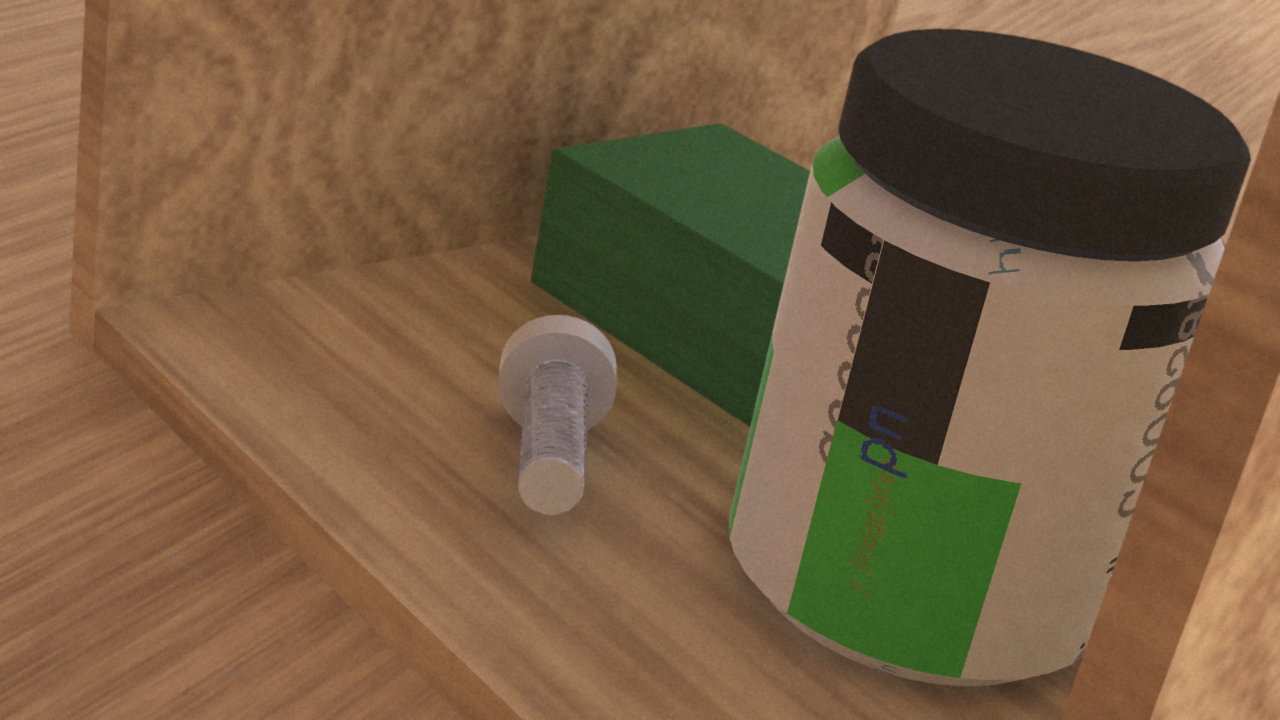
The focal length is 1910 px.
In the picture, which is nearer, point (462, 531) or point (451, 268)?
point (462, 531)

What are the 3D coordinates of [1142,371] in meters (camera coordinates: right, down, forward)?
(0.077, 0.002, 0.294)

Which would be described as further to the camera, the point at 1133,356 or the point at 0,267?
the point at 0,267

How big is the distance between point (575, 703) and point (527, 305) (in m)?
0.14

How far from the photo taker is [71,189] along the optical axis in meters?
0.46

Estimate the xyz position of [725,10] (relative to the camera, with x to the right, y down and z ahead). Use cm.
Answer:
(2.1, -8.5, 46.5)

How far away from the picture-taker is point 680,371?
0.40 m

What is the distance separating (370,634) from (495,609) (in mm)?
22

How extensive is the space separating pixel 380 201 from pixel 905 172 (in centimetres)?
16.5

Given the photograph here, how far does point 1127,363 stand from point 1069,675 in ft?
0.22

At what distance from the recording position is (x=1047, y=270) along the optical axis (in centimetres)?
28.5

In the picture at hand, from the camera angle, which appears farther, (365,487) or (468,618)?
(365,487)

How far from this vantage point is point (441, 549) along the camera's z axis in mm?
333

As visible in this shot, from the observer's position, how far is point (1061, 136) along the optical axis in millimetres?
287

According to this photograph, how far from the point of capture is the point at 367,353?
0.39 metres

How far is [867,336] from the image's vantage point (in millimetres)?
298

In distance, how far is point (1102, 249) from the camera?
28.4 centimetres
